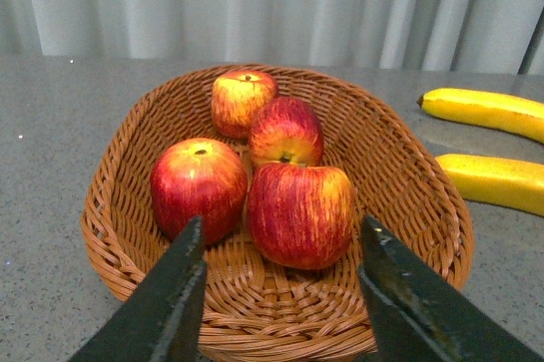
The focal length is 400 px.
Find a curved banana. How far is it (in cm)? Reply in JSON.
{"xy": [511, 182], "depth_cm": 33.7}
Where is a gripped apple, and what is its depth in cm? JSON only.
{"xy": [241, 92], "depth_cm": 37.5}
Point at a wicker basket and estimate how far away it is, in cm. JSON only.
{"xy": [284, 332], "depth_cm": 15.9}
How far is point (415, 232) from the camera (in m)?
0.261
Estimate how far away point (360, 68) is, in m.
0.673
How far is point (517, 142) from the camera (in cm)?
46.0
